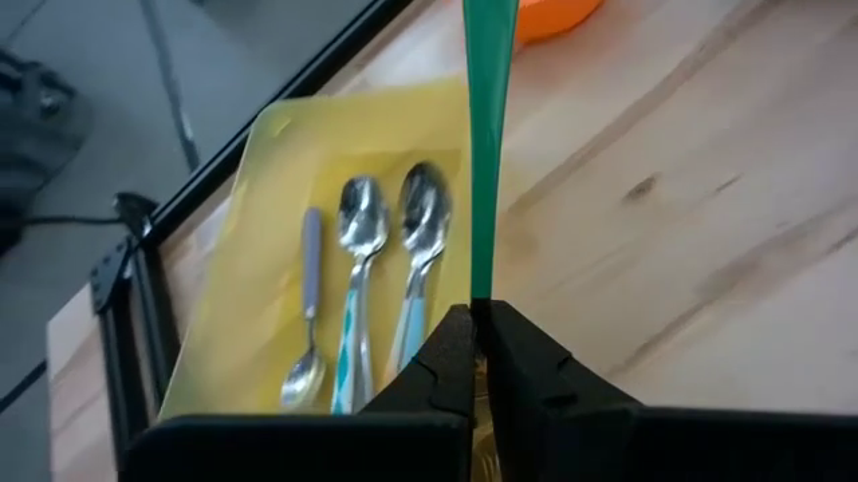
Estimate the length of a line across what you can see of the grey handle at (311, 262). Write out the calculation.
Real size ≈ 8.9 cm
Endpoints: (311, 208), (311, 317)
Size in pixels = 317 - 208 = 109 px
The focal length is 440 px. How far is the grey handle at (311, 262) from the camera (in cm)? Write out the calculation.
Depth = focal length × real size / size in pixels = 440 × 8.9 / 109 = 35.9 cm
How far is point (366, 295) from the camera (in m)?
0.315
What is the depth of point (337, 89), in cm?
40.2
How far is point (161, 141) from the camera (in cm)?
220.6
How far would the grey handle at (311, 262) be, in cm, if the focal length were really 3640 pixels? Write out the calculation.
Depth = focal length × real size / size in pixels = 3640 × 8.9 / 109 = 297.2 cm
